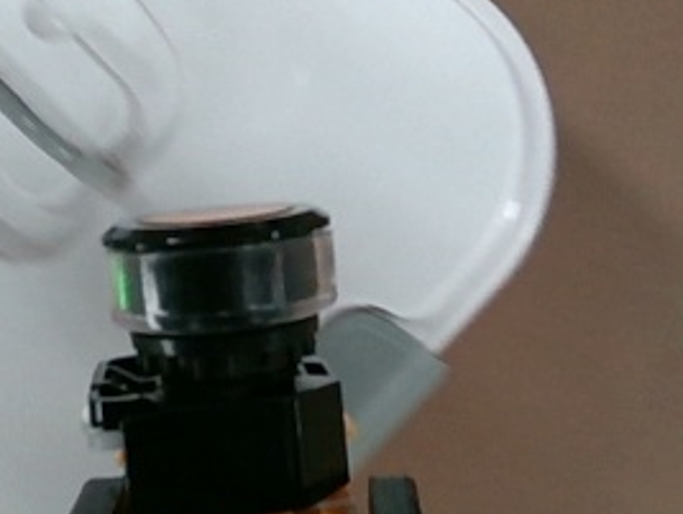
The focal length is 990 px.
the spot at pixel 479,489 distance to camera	0.43 m
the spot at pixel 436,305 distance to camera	0.29 m
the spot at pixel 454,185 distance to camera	0.28 m
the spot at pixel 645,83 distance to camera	0.42 m
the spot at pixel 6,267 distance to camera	0.32 m
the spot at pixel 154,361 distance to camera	0.14 m
